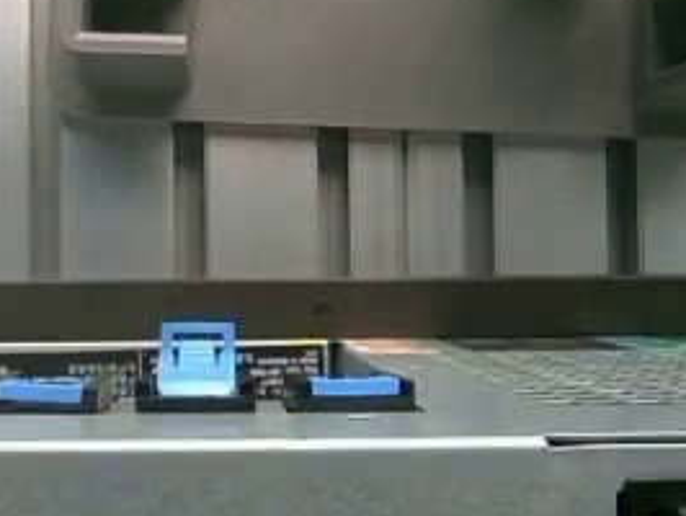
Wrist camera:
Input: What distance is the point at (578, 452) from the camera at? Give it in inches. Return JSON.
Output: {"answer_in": 4.5}
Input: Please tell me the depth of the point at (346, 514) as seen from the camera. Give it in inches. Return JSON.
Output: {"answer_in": 4.3}
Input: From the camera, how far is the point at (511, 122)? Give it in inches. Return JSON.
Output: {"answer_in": 11.2}
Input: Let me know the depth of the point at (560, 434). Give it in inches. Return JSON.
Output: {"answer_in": 4.6}
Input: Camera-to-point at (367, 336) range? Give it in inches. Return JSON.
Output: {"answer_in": 10.5}
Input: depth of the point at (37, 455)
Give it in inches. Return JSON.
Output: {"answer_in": 4.2}
